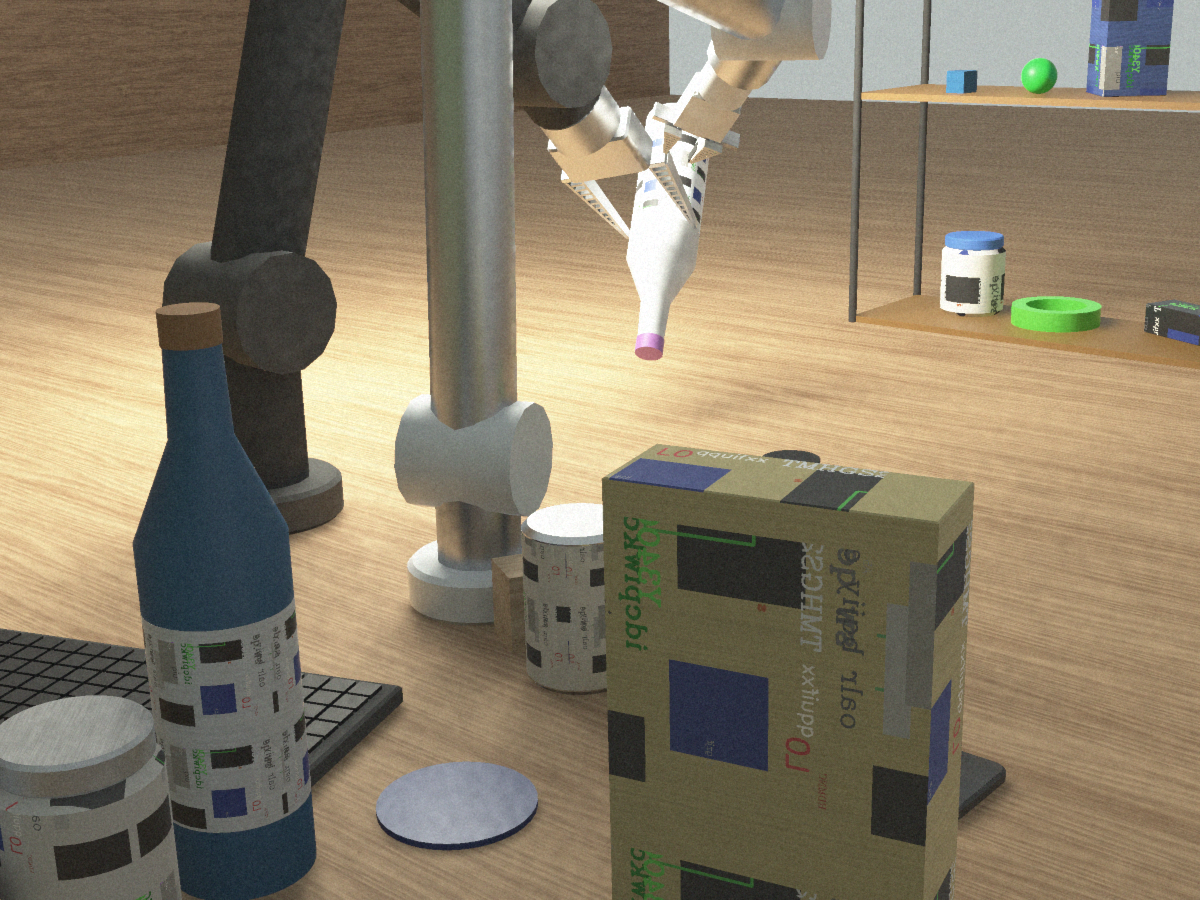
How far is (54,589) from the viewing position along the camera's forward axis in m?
1.211

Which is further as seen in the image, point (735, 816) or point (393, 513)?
point (393, 513)

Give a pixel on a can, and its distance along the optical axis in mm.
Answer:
[565,598], 986 mm

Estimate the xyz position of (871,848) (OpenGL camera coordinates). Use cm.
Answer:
(12.2, -17.9, -69.5)

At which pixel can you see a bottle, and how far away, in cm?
(663,240), 165.0 cm

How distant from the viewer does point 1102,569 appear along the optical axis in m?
1.199

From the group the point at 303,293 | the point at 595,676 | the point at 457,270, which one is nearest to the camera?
the point at 595,676

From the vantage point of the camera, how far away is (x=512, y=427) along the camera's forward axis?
3.578ft

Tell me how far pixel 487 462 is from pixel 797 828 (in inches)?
17.66

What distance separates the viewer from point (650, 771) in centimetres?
73.9

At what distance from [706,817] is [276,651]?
22.7 cm

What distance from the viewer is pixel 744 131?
4.675 metres

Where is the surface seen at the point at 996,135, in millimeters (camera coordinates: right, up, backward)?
(1125, 892, -4381)

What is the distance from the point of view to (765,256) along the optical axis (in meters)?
2.576

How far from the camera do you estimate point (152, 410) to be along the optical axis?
1723mm

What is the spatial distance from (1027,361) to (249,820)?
1.298 m

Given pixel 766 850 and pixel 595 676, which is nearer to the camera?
pixel 766 850

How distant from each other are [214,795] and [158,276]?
6.217ft

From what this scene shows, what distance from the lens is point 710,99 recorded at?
1.447m
